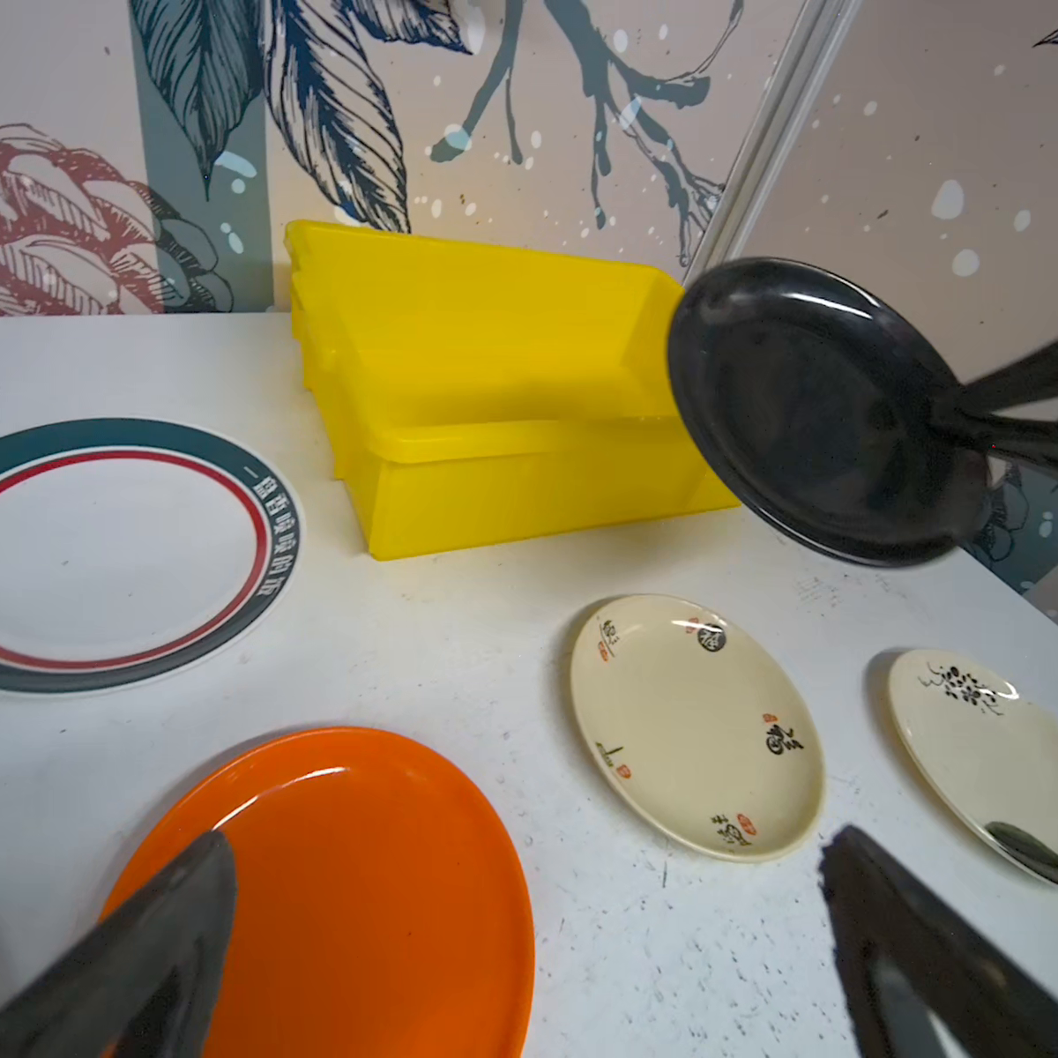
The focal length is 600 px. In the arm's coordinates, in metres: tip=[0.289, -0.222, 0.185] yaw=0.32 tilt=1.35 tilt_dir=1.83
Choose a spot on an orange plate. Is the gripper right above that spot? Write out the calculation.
Orange plate: pixel (380, 938)
Going straight down, the gripper lands: below the image
Error right in the image ≈ -0.006 m
Error up in the image ≈ 0.040 m
Image right, in the arm's axes = (cos(yaw), sin(yaw)) = (cos(0.32), sin(0.32)) = (0.949, 0.315)
Image up, in the arm's axes = (-sin(yaw), cos(yaw)) = (-0.315, 0.949)
Move = error right × image right + error up × image up = -0.006 × (0.949, 0.315) + 0.040 × (-0.315, 0.949) = (-0.018, 0.036) m
Goal = tip + move = (0.289, -0.222) + (-0.018, 0.036) = (0.271, -0.186) m
Distance to move = √((-0.018)² + 0.036²) = 0.040 m
Lined up (within 0.02 m)? 0.040 ≥ 0.02, so no
